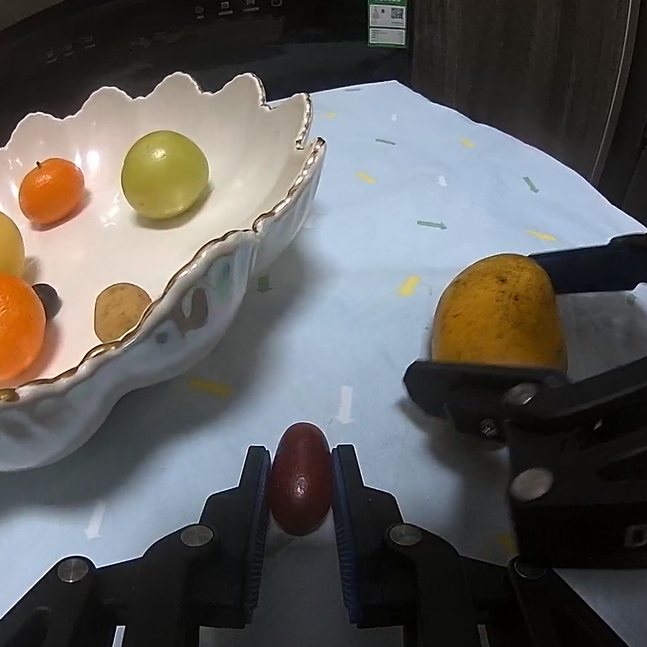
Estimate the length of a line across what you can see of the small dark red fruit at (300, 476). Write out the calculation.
Real size ≈ 3.4 cm
Edge pixels: (300, 422), (300, 535)
Apparent size = 535 - 422 = 113 px
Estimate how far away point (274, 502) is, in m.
0.110
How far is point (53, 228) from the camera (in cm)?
22.0
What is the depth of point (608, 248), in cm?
11.8
